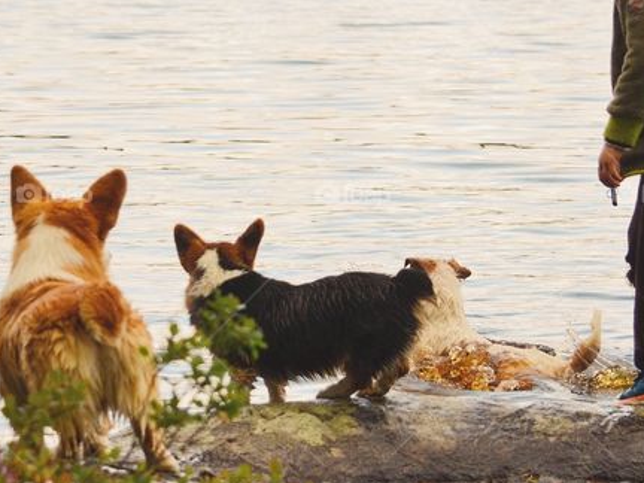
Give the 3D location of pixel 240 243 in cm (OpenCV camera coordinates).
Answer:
(-35, 1, 1620)

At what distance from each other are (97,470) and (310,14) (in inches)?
1682

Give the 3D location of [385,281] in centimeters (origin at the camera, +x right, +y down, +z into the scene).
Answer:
(27, 17, 1577)

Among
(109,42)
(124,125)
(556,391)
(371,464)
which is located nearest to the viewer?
(371,464)

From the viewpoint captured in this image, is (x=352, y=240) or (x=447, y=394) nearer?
(x=447, y=394)

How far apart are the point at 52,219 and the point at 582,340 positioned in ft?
23.2

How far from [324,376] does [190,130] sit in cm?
1899

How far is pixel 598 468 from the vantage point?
1536 cm

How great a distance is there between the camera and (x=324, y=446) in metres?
15.2

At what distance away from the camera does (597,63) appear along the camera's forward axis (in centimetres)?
4380

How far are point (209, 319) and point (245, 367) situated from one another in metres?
5.94

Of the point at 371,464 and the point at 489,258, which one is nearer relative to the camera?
the point at 371,464

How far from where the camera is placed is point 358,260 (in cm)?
2452

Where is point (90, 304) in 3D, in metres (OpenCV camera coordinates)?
(-0.76, 0.21, 12.27)

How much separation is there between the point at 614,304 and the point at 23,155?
10231mm

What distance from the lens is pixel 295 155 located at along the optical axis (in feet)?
106

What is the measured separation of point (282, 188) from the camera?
29.3 meters

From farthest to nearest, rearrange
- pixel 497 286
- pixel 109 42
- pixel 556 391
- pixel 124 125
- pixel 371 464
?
pixel 109 42 → pixel 124 125 → pixel 497 286 → pixel 556 391 → pixel 371 464

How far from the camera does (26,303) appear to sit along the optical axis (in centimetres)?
1292

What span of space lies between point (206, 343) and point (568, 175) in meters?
21.6

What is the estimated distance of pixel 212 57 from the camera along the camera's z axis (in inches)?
1759

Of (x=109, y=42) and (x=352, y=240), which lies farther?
(x=109, y=42)

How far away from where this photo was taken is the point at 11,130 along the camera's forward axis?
34904mm
